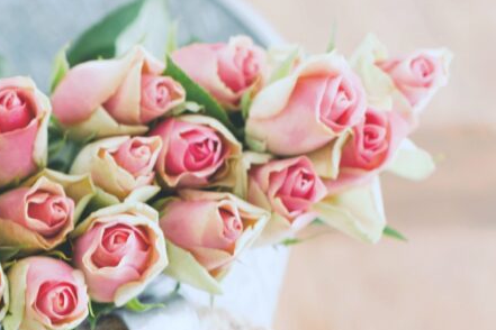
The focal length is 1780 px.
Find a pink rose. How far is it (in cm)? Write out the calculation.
Position in the image: (115, 95)
Edges: (53, 109), (177, 82)
Size in the image = sqrt((177 - 53)^2 + (109 - 82)^2) = 127 px
True size ≈ 4.6 cm
Depth = focal length * true size / size in the image = 1780 * 4.6 / 127 = 64.5 cm
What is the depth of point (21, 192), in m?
0.627
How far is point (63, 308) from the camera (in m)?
0.613
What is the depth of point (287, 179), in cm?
64.4
